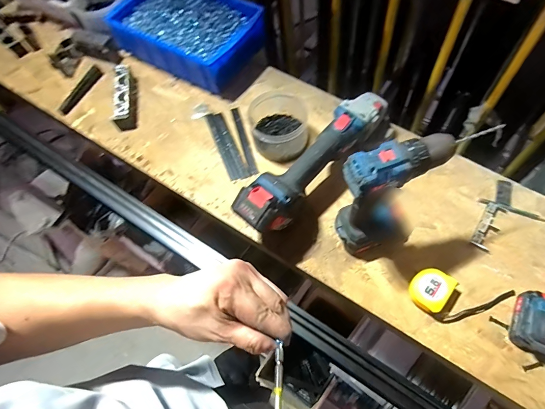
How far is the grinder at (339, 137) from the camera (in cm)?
60.1
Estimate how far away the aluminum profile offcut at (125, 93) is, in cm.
73.2
